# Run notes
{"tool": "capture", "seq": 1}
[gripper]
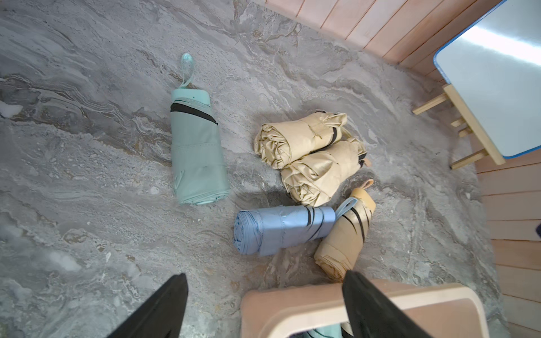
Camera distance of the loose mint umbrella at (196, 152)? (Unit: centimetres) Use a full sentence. The camera sees the loose mint umbrella at (196, 152) at a depth of 24.7 centimeters.
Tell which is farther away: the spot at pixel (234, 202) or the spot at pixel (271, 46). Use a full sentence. From the camera's viewpoint, the farther of the spot at pixel (234, 202) and the spot at pixel (271, 46) is the spot at pixel (271, 46).
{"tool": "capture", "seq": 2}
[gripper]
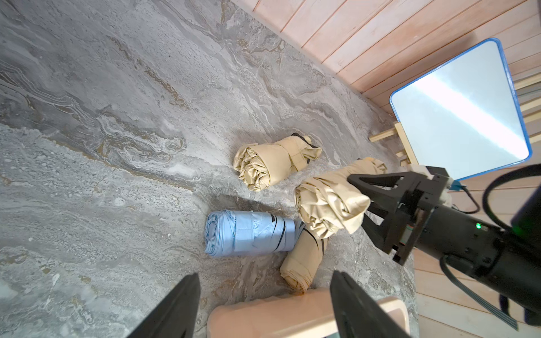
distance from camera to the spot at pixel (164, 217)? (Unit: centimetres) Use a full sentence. The spot at pixel (164, 217) sits 25.3 centimeters from the camera.
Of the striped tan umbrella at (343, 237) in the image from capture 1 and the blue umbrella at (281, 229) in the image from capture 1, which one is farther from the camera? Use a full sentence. Of the blue umbrella at (281, 229) in the image from capture 1 and the striped tan umbrella at (343, 237) in the image from capture 1, the one sitting further away is the striped tan umbrella.
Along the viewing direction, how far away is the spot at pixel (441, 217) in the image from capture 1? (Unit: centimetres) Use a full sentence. The range from the camera to the spot at pixel (441, 217) in the image from capture 1 is 45.8 centimeters.
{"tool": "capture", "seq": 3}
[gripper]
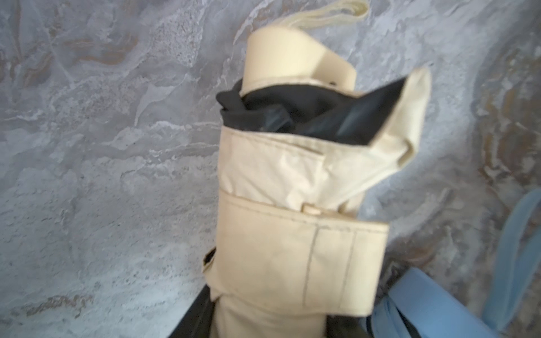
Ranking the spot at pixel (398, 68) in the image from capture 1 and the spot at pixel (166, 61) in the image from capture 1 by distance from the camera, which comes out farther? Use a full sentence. When the spot at pixel (398, 68) in the image from capture 1 and the spot at pixel (166, 61) in the image from capture 1 are compared by camera distance, the farther is the spot at pixel (398, 68) in the image from capture 1.
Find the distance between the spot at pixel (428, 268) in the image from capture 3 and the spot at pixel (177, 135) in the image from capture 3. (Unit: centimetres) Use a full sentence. distance from the spot at pixel (428, 268) in the image from capture 3 to the spot at pixel (177, 135) in the image from capture 3 is roughly 17.8 centimeters
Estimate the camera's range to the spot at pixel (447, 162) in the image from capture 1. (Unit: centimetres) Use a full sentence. Looking through the camera, the spot at pixel (447, 162) in the image from capture 1 is about 51.4 centimeters away.
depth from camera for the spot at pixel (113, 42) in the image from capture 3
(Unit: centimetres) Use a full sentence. The camera depth at the spot at pixel (113, 42) in the image from capture 3 is 12.3 centimeters.
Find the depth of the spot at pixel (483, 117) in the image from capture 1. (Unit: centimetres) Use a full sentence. The depth of the spot at pixel (483, 117) in the image from capture 1 is 42.6 centimeters.
